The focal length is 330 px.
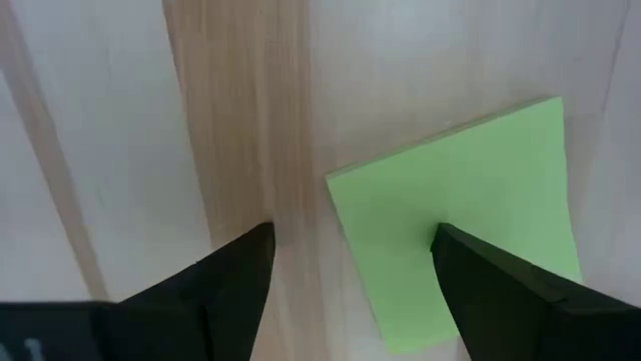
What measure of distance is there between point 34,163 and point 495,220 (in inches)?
5.01

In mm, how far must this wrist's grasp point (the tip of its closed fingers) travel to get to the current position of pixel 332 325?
32

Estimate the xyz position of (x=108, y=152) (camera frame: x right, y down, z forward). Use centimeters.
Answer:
(-5.4, -0.7, 8.1)

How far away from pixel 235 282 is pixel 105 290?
5.1cm

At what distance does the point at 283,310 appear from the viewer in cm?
10.7

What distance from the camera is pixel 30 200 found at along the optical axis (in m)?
0.082

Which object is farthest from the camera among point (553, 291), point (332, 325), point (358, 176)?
point (332, 325)

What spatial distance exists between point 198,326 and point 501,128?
0.087 meters

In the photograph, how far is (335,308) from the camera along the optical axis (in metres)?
0.109

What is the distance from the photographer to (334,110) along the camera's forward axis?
0.281 ft

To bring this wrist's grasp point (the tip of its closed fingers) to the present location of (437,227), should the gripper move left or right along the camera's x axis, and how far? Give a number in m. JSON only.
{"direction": "right", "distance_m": 0.024}

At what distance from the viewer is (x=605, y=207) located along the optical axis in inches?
4.43

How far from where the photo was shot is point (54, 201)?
0.083 metres

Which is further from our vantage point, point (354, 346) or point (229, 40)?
point (354, 346)

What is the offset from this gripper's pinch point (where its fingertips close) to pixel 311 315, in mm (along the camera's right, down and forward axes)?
(-15, 26, 0)

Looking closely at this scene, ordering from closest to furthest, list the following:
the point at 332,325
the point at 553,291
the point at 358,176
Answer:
the point at 553,291 < the point at 358,176 < the point at 332,325

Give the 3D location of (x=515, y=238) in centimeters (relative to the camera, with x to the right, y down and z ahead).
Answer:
(6.2, 1.8, 10.5)

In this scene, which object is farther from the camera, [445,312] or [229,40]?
[445,312]

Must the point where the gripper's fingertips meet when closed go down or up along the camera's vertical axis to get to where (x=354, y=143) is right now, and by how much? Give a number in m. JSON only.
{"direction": "up", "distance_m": 0.029}

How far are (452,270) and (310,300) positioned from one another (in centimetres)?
4.5

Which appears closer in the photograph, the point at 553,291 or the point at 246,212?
the point at 553,291

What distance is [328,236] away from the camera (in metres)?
0.099

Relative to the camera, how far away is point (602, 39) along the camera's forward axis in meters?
0.090

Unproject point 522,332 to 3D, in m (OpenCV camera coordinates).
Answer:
(0.040, 0.030, 0.066)

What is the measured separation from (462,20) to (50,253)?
0.125 metres

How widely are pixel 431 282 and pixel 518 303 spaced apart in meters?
0.044

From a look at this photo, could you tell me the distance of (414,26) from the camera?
0.081 metres
